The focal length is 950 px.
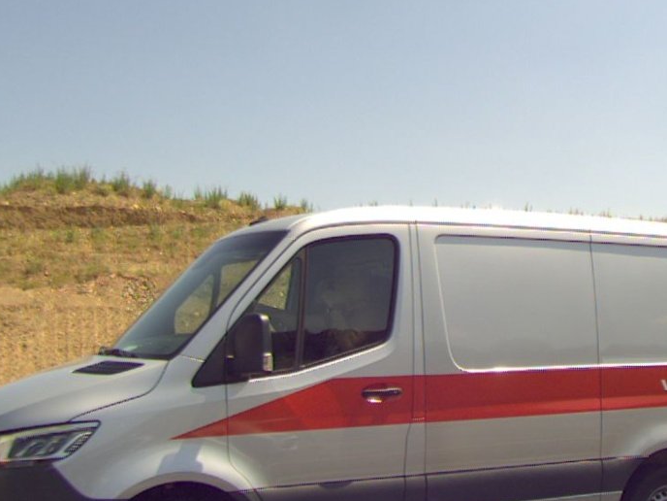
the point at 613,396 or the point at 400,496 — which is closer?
the point at 400,496

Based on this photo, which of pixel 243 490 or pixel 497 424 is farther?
pixel 497 424

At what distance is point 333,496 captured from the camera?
5.18 meters

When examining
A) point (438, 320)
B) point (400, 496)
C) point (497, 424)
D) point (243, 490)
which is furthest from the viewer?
point (438, 320)

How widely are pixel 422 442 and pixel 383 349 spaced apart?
613 mm

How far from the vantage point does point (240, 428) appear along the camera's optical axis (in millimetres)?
5108

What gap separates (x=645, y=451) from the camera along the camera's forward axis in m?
6.02

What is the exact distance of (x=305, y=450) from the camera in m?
5.10

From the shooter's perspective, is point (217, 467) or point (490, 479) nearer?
point (217, 467)

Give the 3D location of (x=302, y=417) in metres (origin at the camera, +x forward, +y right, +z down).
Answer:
(5.18, -0.16, 0.87)

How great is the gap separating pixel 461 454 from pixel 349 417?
749 millimetres

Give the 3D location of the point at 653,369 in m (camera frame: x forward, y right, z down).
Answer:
(6.10, 2.14, 0.75)

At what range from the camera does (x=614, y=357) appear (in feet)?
19.6

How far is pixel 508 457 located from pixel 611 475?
0.78 meters

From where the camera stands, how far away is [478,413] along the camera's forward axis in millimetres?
5565

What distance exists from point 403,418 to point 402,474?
0.32m

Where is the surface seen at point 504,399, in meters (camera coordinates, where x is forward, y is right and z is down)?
(5.67, 1.04, 0.86)

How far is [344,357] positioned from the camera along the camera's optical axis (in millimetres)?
5329

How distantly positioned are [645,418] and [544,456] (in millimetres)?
839

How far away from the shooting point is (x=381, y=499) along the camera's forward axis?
533 cm

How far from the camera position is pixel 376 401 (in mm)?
5362

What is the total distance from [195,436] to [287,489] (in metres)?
0.58

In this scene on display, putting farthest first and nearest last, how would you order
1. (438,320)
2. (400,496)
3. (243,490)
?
(438,320)
(400,496)
(243,490)
